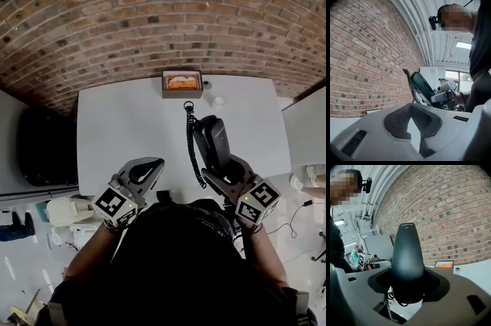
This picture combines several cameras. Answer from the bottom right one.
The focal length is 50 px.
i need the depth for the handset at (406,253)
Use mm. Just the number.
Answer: 97
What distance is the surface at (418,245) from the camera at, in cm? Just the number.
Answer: 10.6
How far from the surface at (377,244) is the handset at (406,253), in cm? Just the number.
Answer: 89.0
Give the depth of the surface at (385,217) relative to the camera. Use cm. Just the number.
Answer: 98.5
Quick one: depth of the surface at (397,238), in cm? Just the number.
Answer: 11.1
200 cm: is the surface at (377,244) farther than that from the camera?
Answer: no
